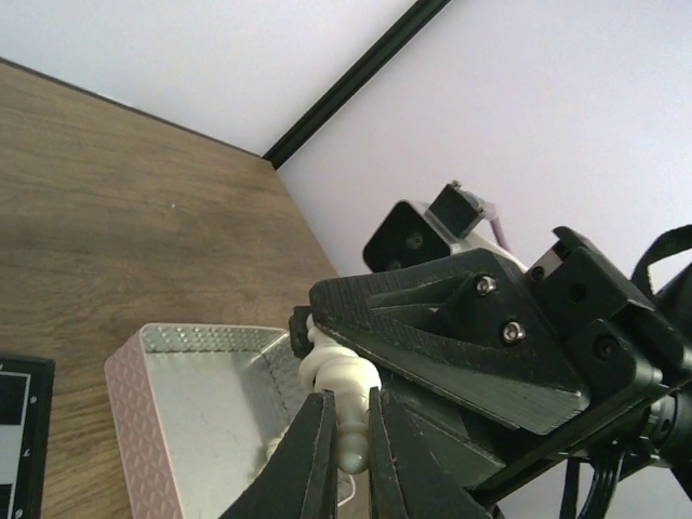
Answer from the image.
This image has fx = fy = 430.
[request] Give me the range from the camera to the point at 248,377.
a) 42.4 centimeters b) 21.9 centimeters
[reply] a
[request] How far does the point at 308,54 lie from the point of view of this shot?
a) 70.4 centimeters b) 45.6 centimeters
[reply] a
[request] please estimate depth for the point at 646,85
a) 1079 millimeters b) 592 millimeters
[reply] b
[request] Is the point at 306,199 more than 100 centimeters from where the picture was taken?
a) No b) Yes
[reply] a
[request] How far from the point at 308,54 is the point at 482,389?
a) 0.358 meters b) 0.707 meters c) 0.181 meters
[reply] b
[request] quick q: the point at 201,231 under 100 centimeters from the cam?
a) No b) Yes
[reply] b
